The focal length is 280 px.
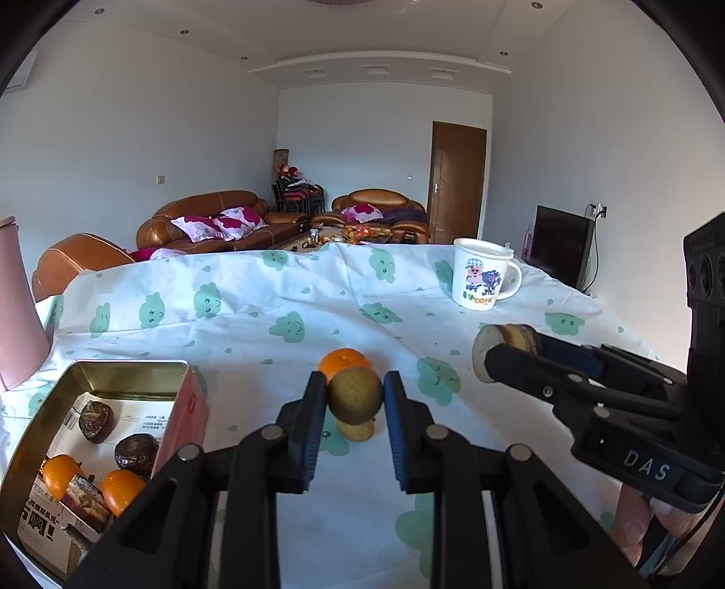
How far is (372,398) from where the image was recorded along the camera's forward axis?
11.0 centimetres

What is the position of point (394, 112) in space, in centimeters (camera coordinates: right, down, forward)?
(63.0, -313.5, 355.2)

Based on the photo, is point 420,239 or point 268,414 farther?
point 420,239

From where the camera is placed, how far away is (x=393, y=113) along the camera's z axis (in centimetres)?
355.6

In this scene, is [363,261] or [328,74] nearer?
[363,261]

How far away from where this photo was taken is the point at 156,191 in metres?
2.093

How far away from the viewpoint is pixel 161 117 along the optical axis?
1791 millimetres

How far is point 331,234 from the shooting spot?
2392 millimetres

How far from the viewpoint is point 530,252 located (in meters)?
1.874

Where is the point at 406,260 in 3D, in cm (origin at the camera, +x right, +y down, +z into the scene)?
(9.1, -8.7, 47.4)

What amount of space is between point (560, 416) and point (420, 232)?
11.457ft

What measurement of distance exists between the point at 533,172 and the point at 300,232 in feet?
9.524

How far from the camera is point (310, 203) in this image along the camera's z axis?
3940 mm

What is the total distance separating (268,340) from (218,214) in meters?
3.005

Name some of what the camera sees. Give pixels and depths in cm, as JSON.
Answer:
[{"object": "cartoon mug", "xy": [483, 274], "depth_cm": 37.9}, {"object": "white tablecloth", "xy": [281, 345], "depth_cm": 30.2}, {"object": "open tin", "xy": [132, 376], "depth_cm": 18.4}, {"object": "greenish-brown fruit", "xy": [356, 397], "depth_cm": 10.9}]

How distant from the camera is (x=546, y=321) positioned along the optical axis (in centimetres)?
34.5

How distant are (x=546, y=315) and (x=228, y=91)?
4176 mm

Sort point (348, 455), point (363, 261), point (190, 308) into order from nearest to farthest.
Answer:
point (348, 455), point (190, 308), point (363, 261)
